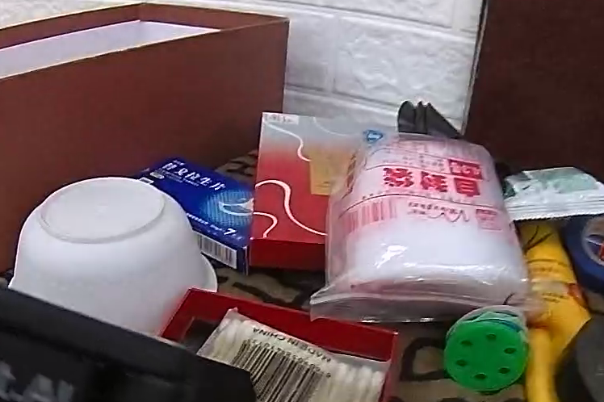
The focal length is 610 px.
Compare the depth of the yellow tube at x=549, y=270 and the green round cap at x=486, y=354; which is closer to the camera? The green round cap
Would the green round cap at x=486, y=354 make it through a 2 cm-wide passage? No
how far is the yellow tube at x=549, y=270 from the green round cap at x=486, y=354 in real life About 7.9 cm
